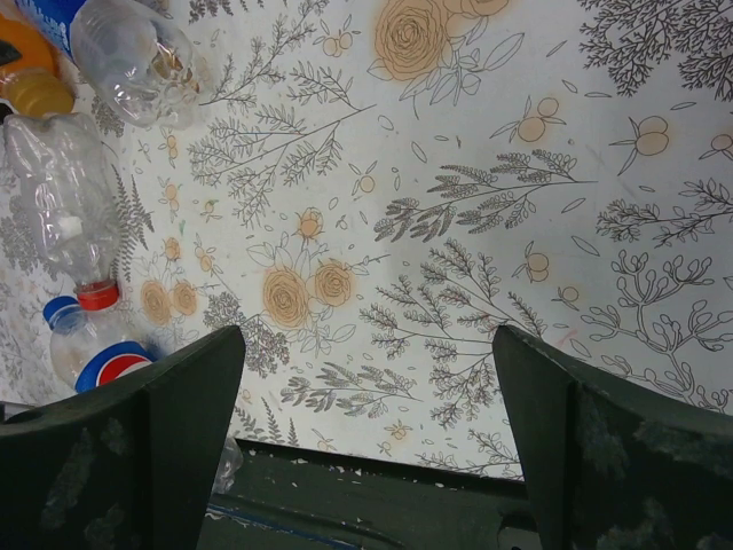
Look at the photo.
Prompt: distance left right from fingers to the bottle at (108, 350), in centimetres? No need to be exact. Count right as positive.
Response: -21

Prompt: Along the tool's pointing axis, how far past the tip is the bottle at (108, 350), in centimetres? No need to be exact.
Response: 11

